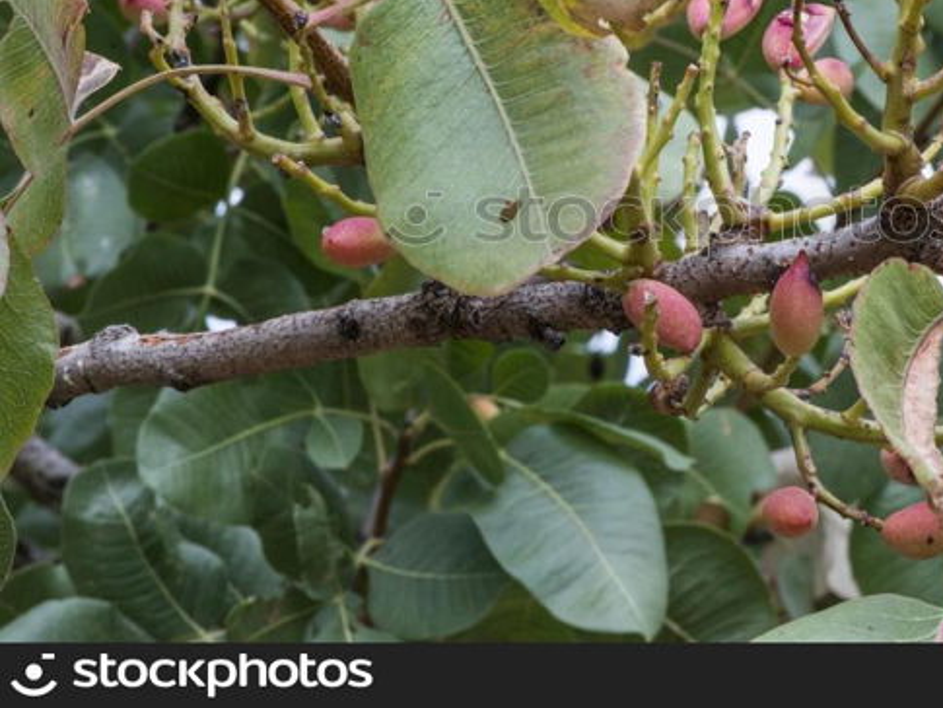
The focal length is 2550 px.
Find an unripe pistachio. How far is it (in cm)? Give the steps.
Position in the image: (796, 308)
Endpoints: (794, 354), (800, 253)
Apparent size = sqrt((800 - 794)^2 + (354 - 253)^2) = 101 px
Physical size ≈ 2.0 cm
Distance from the camera = focal length * physical size / apparent size = 2550 * 2.0 / 101 = 50.5 cm
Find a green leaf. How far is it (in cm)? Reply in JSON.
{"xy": [488, 127], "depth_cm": 47.9}
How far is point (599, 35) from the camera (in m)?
0.481
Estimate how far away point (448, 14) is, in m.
0.491
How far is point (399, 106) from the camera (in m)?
0.480
